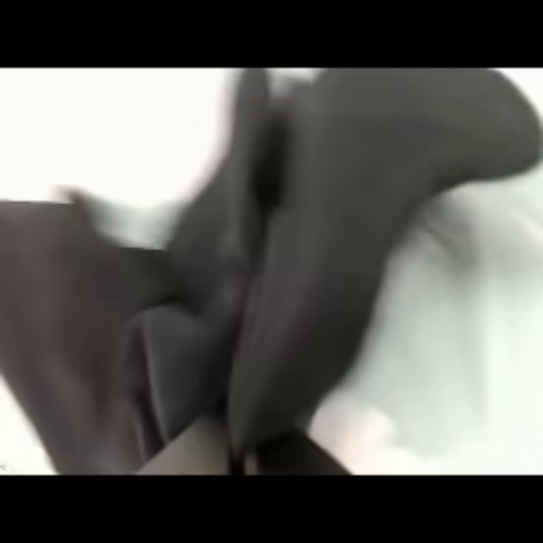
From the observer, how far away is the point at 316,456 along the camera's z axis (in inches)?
5.51

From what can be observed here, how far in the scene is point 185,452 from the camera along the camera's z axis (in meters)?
0.142

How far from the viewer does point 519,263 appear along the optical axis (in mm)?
166

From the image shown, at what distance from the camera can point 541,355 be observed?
0.170 meters

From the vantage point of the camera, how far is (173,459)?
137 mm

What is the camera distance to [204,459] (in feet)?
0.452

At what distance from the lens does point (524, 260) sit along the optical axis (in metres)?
0.165

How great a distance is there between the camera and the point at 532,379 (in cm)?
17.5

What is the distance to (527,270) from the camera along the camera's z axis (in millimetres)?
165
